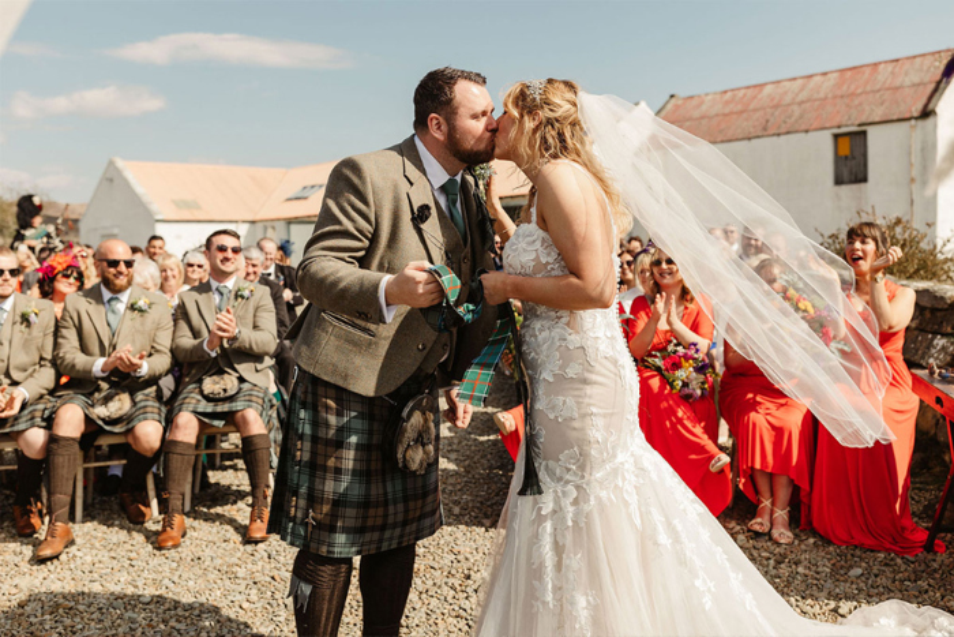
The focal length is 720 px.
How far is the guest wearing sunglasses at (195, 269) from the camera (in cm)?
628.9
